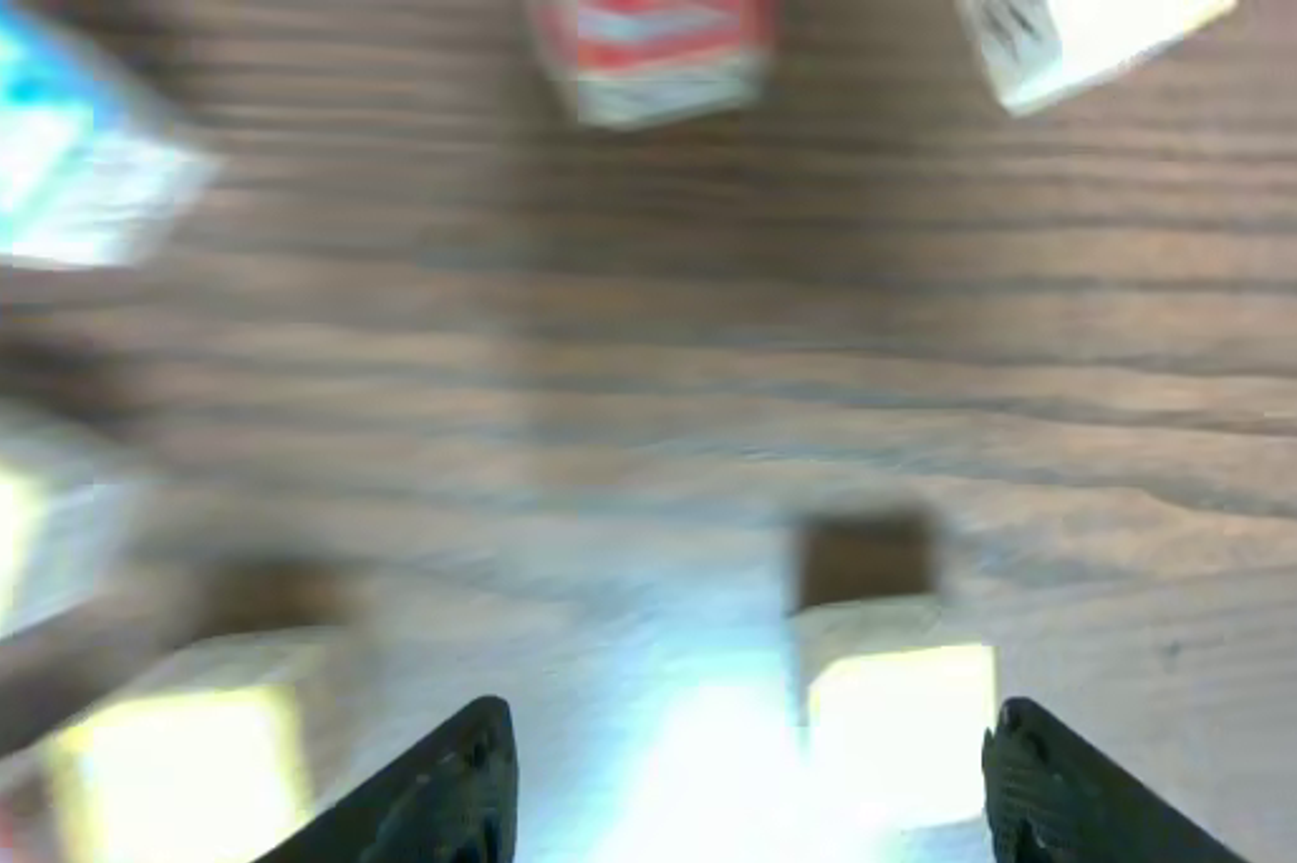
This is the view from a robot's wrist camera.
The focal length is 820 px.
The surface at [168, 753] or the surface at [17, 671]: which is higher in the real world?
The surface at [168, 753] is higher.

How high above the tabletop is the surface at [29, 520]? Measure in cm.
It's 2.8 centimeters up.

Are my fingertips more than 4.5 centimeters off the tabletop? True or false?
True

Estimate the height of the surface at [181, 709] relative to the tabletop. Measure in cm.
It's 3.1 centimeters up.

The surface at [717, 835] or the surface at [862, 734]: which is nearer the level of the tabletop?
The surface at [717, 835] is lower.

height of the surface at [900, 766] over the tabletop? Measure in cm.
It's 3.0 centimeters up.

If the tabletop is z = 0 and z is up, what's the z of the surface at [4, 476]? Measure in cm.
Its height is 2.9 centimeters.

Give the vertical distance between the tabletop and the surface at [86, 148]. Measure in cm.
Its height is 2.7 centimeters.

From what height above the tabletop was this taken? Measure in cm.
It's 16.3 centimeters up.

